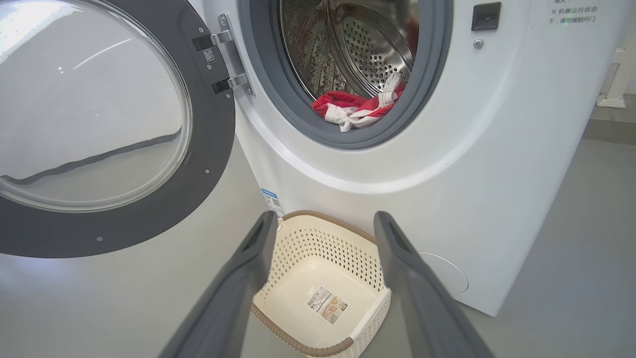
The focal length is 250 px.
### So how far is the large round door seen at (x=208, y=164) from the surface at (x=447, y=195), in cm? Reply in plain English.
Straight line: 41.0 cm.

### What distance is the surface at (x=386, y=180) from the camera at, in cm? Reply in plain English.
Somewhere near 37.3 cm.

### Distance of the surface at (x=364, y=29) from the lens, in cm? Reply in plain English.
Estimated at 56.3 cm.

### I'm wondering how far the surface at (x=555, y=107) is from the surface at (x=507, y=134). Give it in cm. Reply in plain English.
Somewhere around 4.1 cm.

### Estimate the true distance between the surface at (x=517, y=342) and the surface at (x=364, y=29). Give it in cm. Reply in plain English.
The distance is about 66.2 cm.

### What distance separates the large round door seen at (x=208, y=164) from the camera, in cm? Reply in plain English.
46.6 cm or so.

